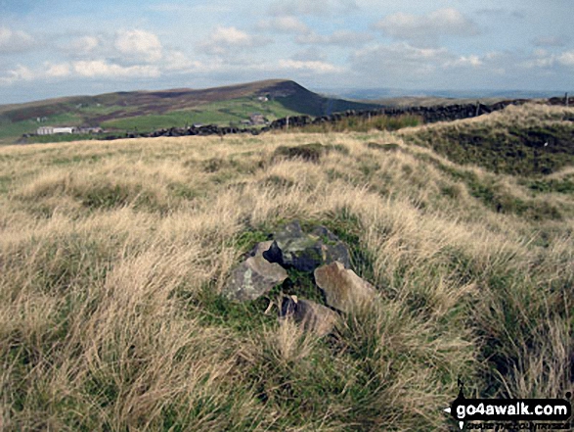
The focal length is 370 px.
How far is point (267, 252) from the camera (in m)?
3.818
